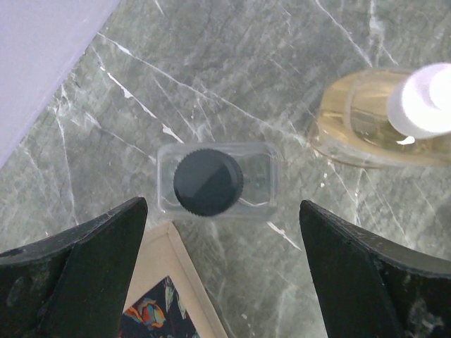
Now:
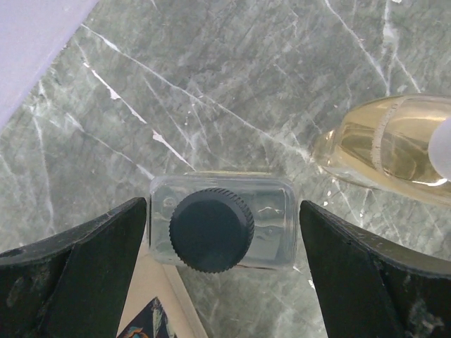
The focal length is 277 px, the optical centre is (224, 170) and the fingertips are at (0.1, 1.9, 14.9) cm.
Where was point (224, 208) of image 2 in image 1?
[215, 163]
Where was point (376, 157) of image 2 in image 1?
[345, 122]
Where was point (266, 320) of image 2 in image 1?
[270, 296]
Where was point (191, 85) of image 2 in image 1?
[196, 82]
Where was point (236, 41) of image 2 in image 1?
[235, 41]
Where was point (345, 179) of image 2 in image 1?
[339, 160]
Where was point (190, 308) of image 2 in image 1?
[199, 286]
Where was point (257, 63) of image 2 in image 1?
[255, 59]
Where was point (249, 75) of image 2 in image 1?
[248, 70]
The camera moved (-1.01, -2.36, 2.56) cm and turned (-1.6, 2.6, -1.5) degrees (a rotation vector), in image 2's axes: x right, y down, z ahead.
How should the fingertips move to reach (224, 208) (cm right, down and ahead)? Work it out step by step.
Match in image 1: (215, 163)
Lens distortion: small
With the camera's turn undone = (215, 163) rotated by (1.6, -2.6, 1.5) degrees = (203, 155)
Disparity in y = 155 - 208 = -53 px
Pixels from centre = 155 - 170 = -15 px
Depth = (focal length · move down - pixels from centre · move ahead) / disparity = (277 · (-2.36) - (-15) · 2.56) / (-53) = (-653.72 - (-38.4)) / (-53) = -615.32 / (-53) = 11.6 cm
Right of the camera = (x - centre x) · depth / focal length = (224 - 224) · 11.6 / 277 = 0.0 cm
Down from the camera = (y - centre y) · depth / focal length = (208 - 170) · 11.6 / 277 = 1.6 cm
From the fingertips = (right, down, depth) - fingertips = (0.0, 1.6, 11.6) - (0.1, 1.9, 14.9) = (-0.1, -0.3, -3.3) cm
Would the fingertips close on that exact spot? no
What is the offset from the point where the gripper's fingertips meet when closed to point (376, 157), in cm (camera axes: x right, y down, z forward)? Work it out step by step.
Match in image 1: (345, 122)
Lens distortion: small
With the camera's turn undone = (345, 122) rotated by (1.6, -2.6, 1.5) degrees = (332, 118)
Disparity in x = 332 - 376 = -44 px
Pixels from centre = 332 - 224 = 108 px
Depth = (focal length · move right - pixels from centre · move ahead) / disparity = (277 · (-1.01) - 108 · 2.56) / (-44) = (-279.77 - 276.48) / (-44) = -556.25 / (-44) = 12.6 cm
Right of the camera = (x - centre x) · depth / focal length = (376 - 224) · 12.6 / 277 = 6.9 cm
Down from the camera = (y - centre y) · depth / focal length = (157 - 170) · 12.6 / 277 = -0.6 cm
From the fingertips = (right, down, depth) - fingertips = (6.9, -0.6, 12.6) - (0.1, 1.9, 14.9) = (6.8, -2.5, -2.3) cm
Would the fingertips close on that exact spot? no
